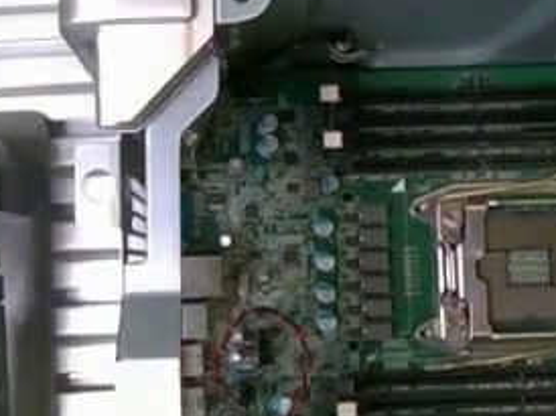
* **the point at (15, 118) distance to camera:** 368 mm
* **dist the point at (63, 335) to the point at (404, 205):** 167 mm
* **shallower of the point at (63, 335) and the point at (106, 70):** The point at (106, 70)
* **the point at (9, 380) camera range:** 339 mm
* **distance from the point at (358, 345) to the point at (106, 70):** 194 mm
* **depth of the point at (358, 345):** 357 mm
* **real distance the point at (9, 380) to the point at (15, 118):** 121 mm
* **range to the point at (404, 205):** 364 mm
